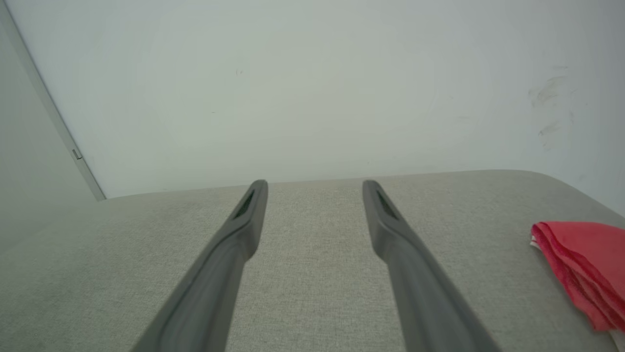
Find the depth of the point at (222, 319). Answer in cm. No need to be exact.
6 cm, roughly.

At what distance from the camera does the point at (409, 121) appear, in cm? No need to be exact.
61 cm.

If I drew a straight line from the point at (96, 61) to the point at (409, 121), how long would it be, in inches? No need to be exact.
About 36 in, straight-line.

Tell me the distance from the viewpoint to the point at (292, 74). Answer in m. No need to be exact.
About 0.61 m.

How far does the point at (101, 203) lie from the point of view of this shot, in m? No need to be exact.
It's roughly 0.62 m from the lens.

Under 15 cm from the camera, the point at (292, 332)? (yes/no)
No

